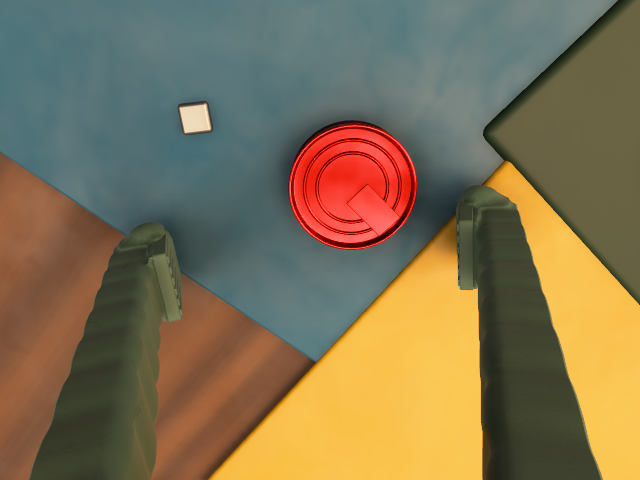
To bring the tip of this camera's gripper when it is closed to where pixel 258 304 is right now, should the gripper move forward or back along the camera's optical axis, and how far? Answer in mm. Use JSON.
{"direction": "forward", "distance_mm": 22}

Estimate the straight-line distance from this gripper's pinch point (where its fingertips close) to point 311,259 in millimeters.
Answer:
16

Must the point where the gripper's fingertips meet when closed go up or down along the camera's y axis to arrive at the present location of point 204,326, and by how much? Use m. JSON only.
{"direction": "down", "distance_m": 0.050}

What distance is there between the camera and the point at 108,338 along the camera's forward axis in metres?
0.132

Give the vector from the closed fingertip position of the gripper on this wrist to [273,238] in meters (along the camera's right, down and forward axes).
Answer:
(-0.023, -0.001, 0.008)

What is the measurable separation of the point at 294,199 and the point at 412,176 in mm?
58

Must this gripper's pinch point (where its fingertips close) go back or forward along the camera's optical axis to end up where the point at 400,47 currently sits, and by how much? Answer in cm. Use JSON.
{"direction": "back", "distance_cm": 2.4}

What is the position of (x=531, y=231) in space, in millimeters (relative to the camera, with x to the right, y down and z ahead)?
(111, -4, 237)

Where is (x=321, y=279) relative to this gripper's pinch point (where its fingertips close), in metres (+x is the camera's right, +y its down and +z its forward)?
(0.003, 0.021, 0.017)

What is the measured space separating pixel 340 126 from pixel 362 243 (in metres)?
0.059

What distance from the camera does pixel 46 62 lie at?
0.694 feet

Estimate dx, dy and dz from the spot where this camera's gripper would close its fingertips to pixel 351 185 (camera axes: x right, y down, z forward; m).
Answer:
(0.018, -0.027, -0.015)

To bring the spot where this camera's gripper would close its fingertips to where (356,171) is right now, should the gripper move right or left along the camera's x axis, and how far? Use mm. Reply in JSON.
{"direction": "right", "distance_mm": 20}

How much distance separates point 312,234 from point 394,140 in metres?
0.059

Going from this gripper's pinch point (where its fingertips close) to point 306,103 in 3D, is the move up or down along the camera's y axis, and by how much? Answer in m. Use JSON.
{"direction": "up", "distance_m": 0.066}

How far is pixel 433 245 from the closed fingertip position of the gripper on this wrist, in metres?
0.063

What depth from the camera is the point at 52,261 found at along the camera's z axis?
252mm

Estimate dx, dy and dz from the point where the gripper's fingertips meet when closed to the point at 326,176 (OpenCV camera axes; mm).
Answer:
(5, -31, -17)

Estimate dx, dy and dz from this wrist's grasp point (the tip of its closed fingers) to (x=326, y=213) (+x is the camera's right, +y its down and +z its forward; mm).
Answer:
(6, -14, -11)

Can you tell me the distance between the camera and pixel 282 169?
0.229m
